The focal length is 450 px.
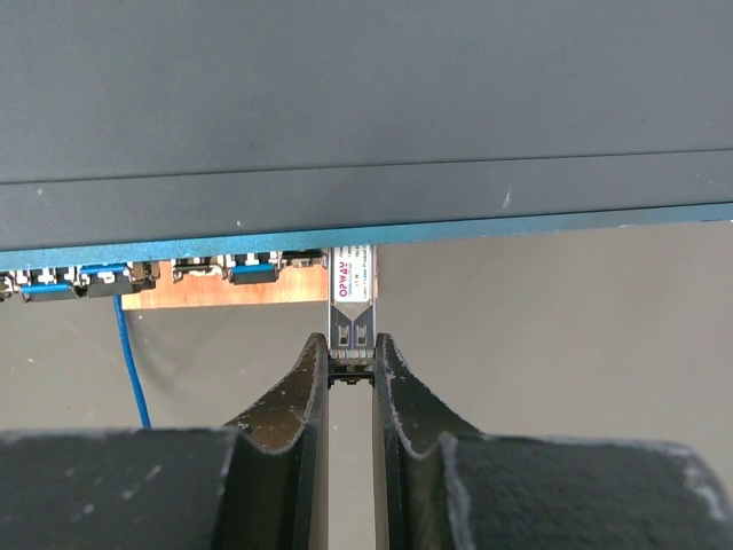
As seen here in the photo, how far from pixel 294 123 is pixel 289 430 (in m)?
0.077

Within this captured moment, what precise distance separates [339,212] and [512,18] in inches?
2.83

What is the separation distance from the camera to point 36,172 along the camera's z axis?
106mm

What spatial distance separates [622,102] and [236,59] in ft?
0.356

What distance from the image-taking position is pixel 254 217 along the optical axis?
11.5cm

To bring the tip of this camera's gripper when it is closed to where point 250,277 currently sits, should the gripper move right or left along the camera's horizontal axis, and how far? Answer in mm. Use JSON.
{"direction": "left", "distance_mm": 29}

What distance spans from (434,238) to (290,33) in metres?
0.065

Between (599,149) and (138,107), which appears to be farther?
(599,149)

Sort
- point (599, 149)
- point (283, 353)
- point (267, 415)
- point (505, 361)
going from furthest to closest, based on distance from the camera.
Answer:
1. point (505, 361)
2. point (283, 353)
3. point (599, 149)
4. point (267, 415)

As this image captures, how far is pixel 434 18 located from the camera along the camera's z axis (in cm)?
11.9

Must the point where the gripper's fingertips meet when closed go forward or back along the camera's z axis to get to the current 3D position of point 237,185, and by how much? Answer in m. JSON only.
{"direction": "back", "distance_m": 0.036}

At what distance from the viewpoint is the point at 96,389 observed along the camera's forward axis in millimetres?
380

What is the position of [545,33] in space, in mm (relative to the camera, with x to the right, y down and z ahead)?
(50, -68, 124)

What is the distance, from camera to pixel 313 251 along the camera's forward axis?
0.422 feet

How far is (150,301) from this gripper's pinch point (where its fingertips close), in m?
0.294

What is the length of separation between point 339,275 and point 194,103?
2.31 inches

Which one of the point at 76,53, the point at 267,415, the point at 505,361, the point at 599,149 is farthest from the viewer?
the point at 505,361

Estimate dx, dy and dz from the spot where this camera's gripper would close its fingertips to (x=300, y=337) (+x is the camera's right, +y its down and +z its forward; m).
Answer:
(-0.056, 0.034, 0.263)

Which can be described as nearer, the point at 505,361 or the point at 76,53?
the point at 76,53

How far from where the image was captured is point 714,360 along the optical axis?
0.496 meters

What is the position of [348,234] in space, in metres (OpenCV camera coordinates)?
(-0.005, -0.012, 0.120)

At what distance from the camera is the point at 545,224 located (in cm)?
12.8

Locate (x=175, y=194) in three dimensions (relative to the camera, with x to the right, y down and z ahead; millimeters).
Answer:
(-47, -21, 111)

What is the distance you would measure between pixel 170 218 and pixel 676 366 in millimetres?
552

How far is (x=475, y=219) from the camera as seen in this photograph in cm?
12.5

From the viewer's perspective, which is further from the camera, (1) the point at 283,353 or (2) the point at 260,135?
(1) the point at 283,353

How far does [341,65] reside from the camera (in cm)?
11.6
